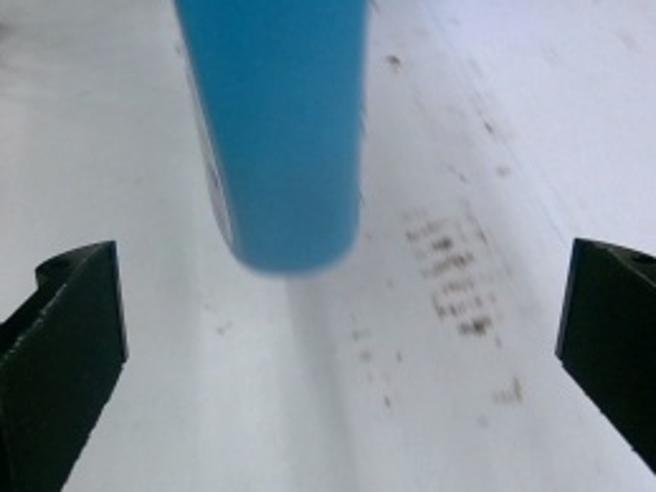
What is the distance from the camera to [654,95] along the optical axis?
0.344 m

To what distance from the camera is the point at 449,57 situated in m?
0.355

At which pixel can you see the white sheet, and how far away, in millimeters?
(637, 123), 332 millimeters

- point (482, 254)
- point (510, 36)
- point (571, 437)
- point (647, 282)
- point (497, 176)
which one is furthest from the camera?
point (510, 36)

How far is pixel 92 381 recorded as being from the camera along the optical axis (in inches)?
3.23

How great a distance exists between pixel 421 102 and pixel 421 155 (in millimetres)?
41

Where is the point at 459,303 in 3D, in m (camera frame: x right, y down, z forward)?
(0.062, 0.027, 0.271)

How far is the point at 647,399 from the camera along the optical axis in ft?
0.275

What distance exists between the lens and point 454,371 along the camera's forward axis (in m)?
0.254

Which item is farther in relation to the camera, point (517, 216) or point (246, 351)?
point (517, 216)

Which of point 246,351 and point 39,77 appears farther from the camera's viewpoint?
point 39,77

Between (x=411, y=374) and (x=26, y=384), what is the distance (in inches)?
8.10

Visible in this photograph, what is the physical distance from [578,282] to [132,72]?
0.319 meters

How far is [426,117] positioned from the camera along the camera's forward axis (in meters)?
0.329

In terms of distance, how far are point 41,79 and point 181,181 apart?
0.427ft

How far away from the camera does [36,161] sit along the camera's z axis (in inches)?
12.05

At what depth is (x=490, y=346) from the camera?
0.856 ft

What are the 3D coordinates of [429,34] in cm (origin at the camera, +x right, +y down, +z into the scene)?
(6.6, -13.9, 36.6)
